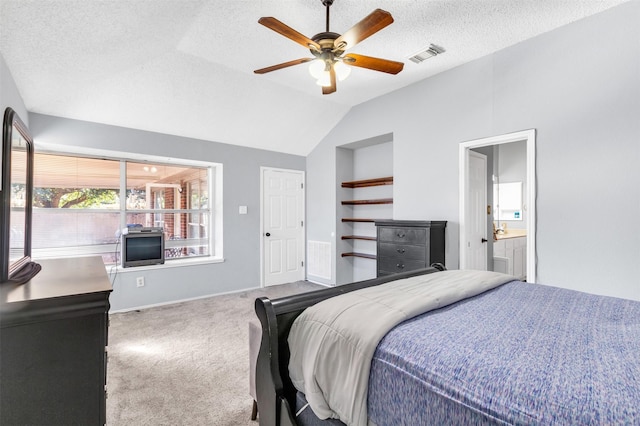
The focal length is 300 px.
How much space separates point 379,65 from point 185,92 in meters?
2.43

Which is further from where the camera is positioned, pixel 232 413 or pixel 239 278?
pixel 239 278

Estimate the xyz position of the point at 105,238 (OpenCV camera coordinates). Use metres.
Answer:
(-2.82, 0.33, 3.91)

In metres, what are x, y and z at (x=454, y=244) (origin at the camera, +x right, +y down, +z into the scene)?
(1.58, 0.37, 3.50)

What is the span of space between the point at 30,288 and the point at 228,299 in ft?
10.7

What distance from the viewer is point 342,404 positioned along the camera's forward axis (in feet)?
3.49

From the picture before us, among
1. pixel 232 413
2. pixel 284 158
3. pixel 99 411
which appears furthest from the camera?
pixel 284 158

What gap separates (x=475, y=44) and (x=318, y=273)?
397 centimetres

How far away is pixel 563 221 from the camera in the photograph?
2725mm

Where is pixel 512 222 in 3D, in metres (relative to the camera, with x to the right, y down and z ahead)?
(3.79, 0.19, 5.86)

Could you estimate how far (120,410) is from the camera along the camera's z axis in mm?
1919

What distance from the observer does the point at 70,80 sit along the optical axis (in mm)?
2938

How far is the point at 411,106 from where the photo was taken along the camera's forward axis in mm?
3906

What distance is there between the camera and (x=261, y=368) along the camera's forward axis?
1397 mm

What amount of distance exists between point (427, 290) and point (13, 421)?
1.75 meters

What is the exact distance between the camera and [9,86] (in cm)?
236

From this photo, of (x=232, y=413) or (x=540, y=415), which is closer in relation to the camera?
(x=540, y=415)

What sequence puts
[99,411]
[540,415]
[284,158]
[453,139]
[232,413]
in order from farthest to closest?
[284,158]
[453,139]
[232,413]
[99,411]
[540,415]

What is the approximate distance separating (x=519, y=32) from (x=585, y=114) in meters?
0.97

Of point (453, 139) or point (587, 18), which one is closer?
point (587, 18)

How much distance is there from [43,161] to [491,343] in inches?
188

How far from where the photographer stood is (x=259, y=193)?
505 centimetres

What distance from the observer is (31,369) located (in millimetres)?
1080
